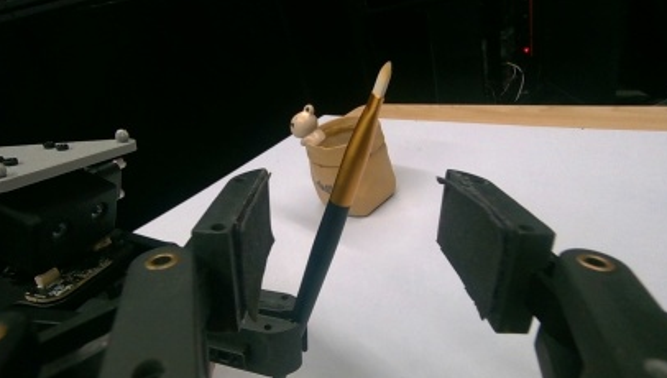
(1) What is the depth value of the brush at (342,196)?
Solution: ~4.5 inches.
(2) Depth to the surface at (18,87), please.
Solution: ~31.2 inches.
(3) For this image, determine the depth of the surface at (524,91).
Solution: ~67.2 inches.
(4) which is nearer, the surface at (306,308) or the surface at (639,224)
Solution: The surface at (306,308).
